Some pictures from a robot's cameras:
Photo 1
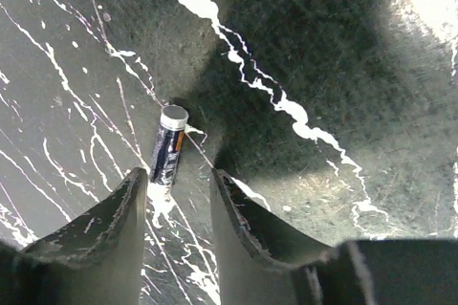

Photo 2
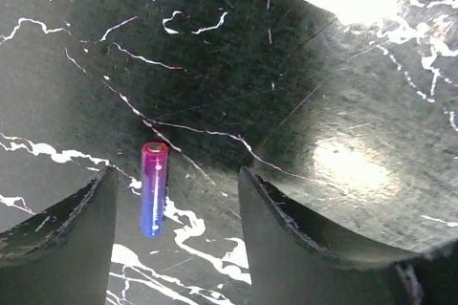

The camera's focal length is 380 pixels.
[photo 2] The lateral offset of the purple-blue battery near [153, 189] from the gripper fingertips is 0.4 inches to the left.
